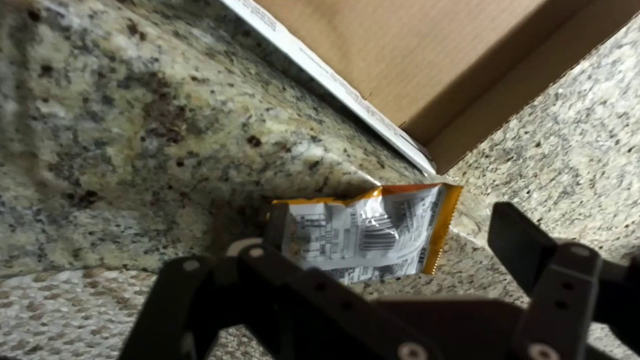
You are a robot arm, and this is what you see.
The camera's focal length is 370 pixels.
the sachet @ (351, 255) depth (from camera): 0.207 m
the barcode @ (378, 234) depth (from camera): 0.204 m
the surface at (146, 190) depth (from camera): 0.188 m
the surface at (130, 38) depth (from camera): 0.150 m
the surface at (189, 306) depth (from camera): 0.091 m
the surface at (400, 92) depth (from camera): 0.318 m
